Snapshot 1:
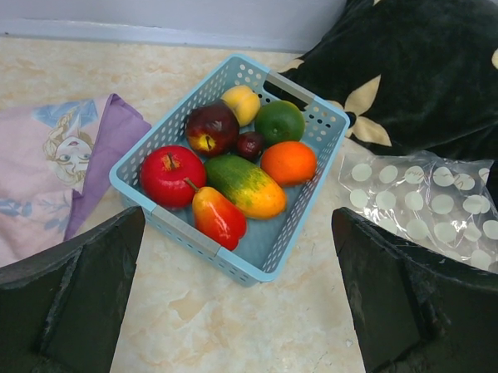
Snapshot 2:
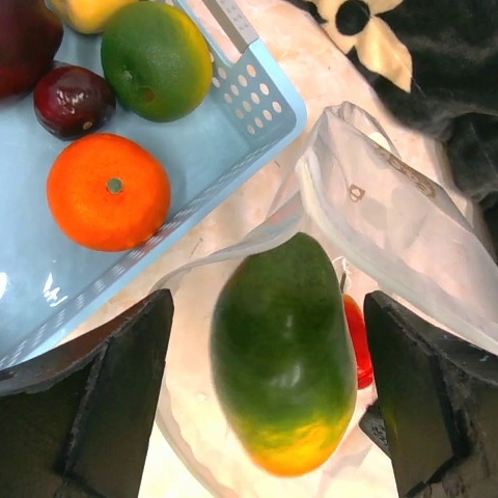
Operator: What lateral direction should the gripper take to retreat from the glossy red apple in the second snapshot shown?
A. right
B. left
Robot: A.
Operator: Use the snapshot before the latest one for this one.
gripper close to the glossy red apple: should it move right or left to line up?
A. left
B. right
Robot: A.
